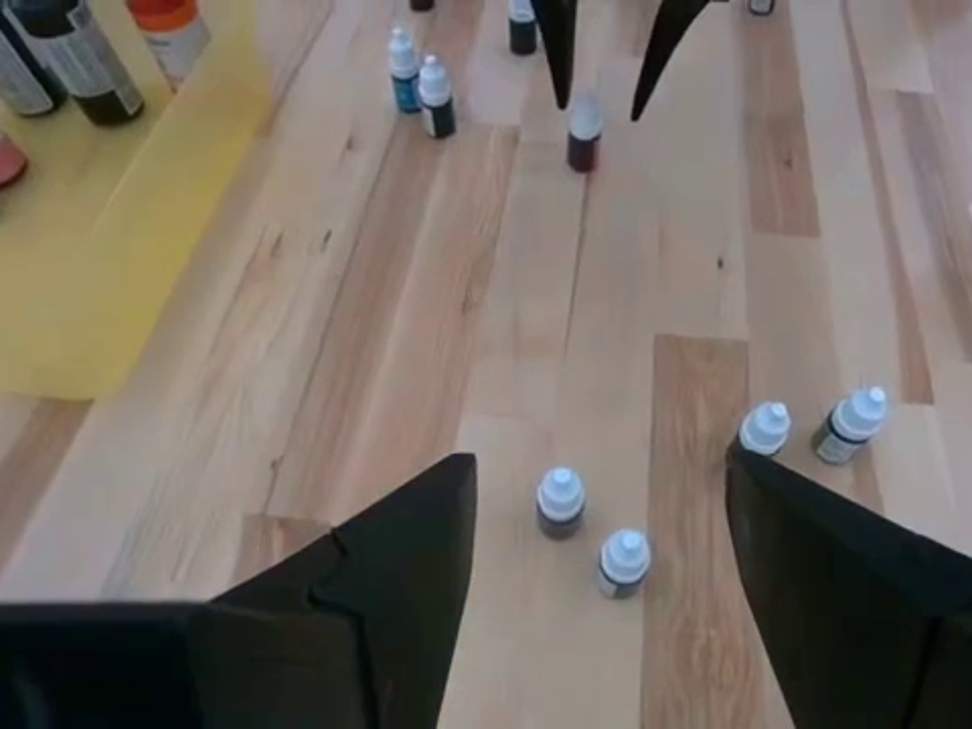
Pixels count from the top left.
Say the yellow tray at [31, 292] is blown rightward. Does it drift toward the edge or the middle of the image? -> the middle
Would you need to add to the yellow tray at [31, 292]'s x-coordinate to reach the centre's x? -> yes
